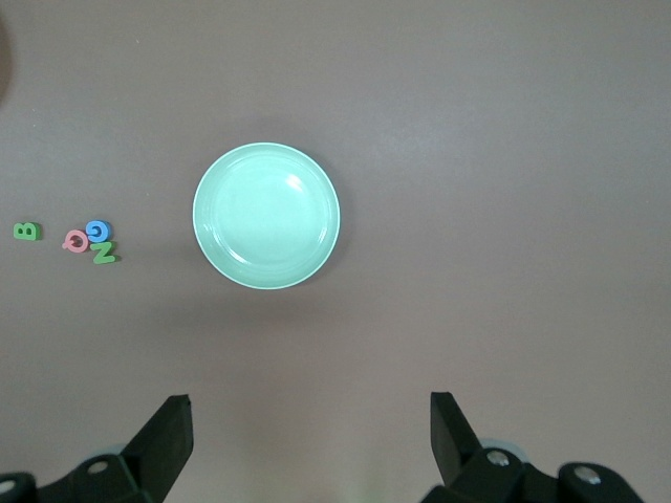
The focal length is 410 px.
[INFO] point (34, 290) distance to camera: 59 cm
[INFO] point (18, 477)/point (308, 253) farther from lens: Point (308, 253)
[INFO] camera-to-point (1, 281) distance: 59 cm
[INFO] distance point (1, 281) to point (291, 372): 44 cm
